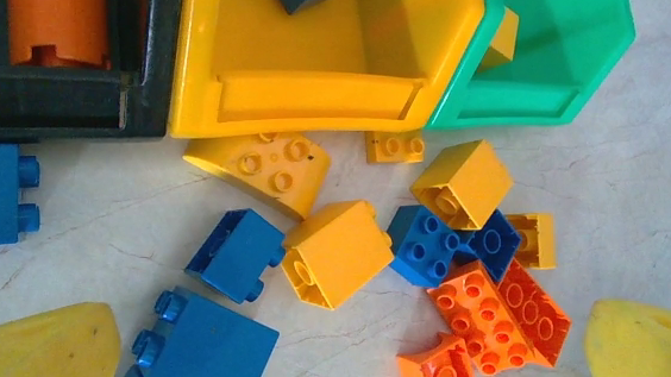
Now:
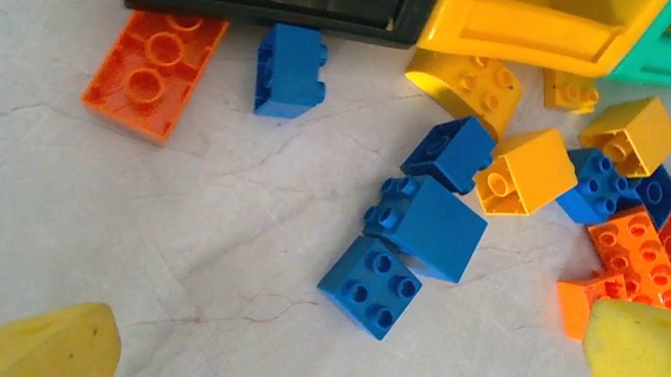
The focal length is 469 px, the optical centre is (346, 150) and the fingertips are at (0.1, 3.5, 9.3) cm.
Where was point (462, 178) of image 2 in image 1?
[242, 285]
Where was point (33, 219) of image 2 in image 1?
out of view
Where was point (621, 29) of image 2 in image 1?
[424, 81]
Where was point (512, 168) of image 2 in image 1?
[307, 259]
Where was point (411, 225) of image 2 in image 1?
[171, 361]
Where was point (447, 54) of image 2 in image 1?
[215, 137]
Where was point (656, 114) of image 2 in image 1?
[482, 161]
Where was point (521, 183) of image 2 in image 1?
[320, 276]
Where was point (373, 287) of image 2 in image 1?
out of view
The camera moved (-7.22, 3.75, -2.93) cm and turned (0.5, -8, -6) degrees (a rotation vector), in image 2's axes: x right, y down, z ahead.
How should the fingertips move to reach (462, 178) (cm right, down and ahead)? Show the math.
Match in image 1: (242, 285)
Lens distortion: small
Without the rotation = (242, 285) rotated by (-0.5, 8, 6) degrees = (295, 278)
Parallax in x = 295 - 462 = -167 px
Pixels from centre = 295 - 346 = -51 px
Depth = (focal length × move right - pixels from centre × move ahead) / parallax = (469 × (-7.22) - (-51) × (-2.93)) / (-167) = (-3386.18 - 149.43) / (-167) = -3535.61 / (-167) = 21.2 cm
Right of the camera = (x - centre x) × depth / focal length = (462 - 346) × 21.2 / 469 = 5.2 cm
Down from the camera = (y - centre y) × depth / focal length = (178 - 150) × 21.2 / 469 = 1.3 cm
From the fingertips = (right, down, depth) - fingertips = (5.2, 1.3, 21.2) - (0.1, 3.5, 9.3) = (5.1, -2.2, 11.9) cm
Between the fingers? no
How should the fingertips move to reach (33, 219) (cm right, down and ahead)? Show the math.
Match in image 1: out of view, so can't triangulate
Depth by eye ≈ 17.0 cm
Right of the camera ≈ -11.5 cm
Down from the camera ≈ 2.5 cm
From the fingertips = (right, down, depth) - fingertips = (-11.5, 2.5, 17.0) - (0.1, 3.5, 9.3) = (-11.6, -1.0, 7.7) cm
Between the fingers? no
